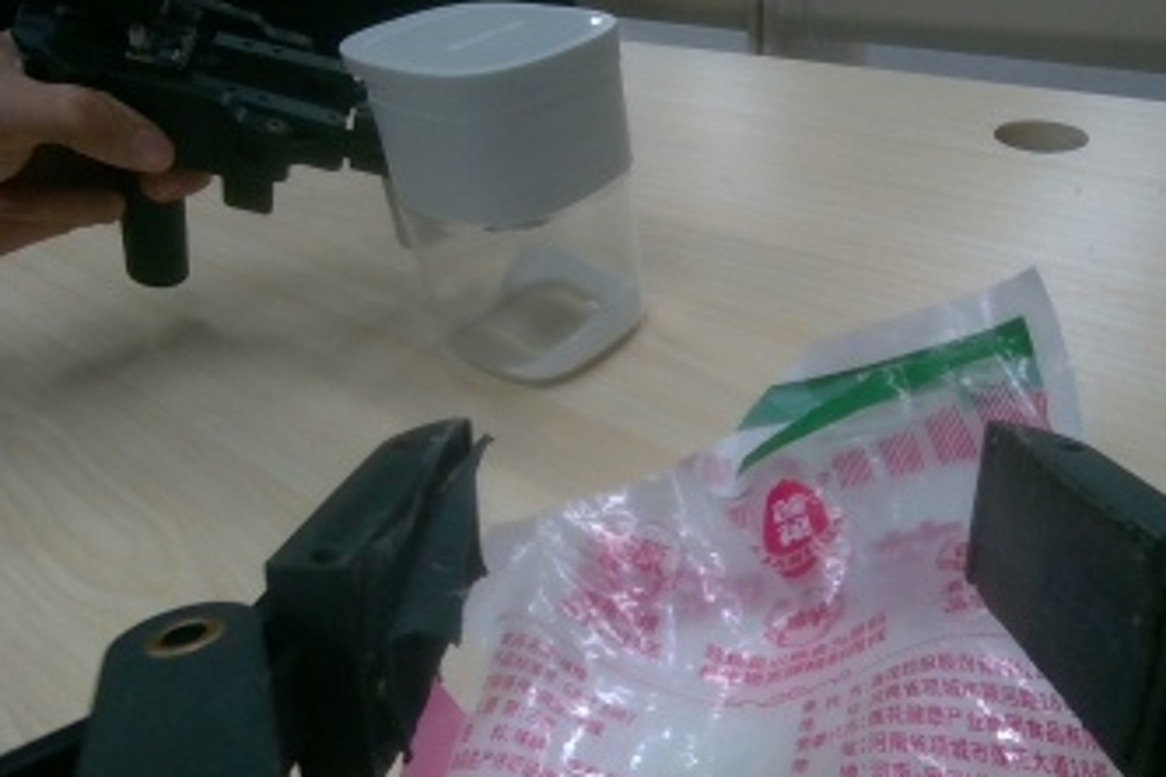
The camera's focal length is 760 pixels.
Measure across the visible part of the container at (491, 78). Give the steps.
Real size ≈ 8.5 cm
Edge pixels: (399, 224), (629, 149)
Size in the image = √((629 - 399)² + (224 - 149)²) = 242 px
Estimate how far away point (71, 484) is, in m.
0.267
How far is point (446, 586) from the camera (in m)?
0.083
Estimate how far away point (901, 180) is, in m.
0.402
